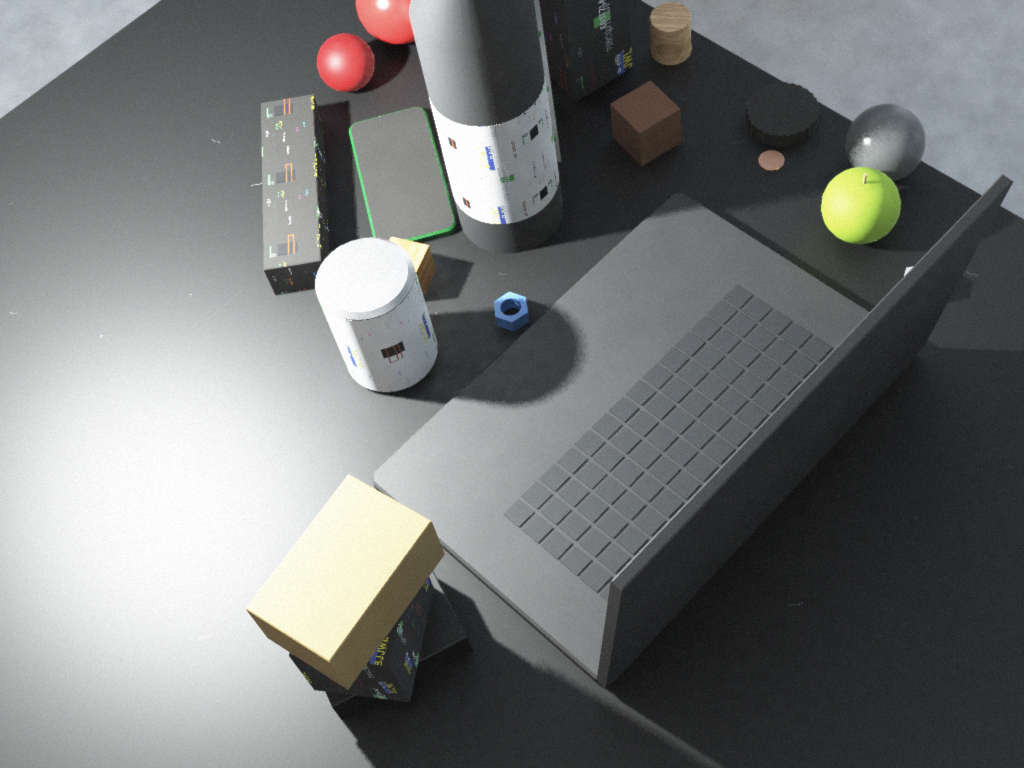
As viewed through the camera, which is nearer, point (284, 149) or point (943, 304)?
point (943, 304)

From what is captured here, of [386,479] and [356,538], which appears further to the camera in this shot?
[386,479]

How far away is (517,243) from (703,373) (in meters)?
0.20

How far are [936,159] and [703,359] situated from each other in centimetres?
117.8

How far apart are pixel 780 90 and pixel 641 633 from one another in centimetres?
52.3

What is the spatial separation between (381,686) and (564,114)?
0.55 m

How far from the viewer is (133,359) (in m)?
1.12

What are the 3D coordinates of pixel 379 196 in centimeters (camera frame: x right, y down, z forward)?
(-11.3, -16.0, 116.5)

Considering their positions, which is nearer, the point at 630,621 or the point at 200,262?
the point at 630,621

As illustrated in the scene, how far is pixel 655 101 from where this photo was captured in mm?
1138

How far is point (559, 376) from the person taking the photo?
1.04 m

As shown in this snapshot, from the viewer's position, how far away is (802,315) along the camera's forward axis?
1046 millimetres

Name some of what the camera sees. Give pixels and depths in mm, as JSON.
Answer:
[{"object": "laptop", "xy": [658, 422], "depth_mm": 1013}, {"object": "cylinder", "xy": [670, 33], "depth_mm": 1181}]

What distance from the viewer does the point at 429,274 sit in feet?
3.66

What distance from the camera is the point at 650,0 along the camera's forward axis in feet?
7.56

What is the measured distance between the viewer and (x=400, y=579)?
0.84 metres

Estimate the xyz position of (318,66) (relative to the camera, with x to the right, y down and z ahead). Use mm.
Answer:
(-173, -285, 1221)

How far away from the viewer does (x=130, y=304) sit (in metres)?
1.15
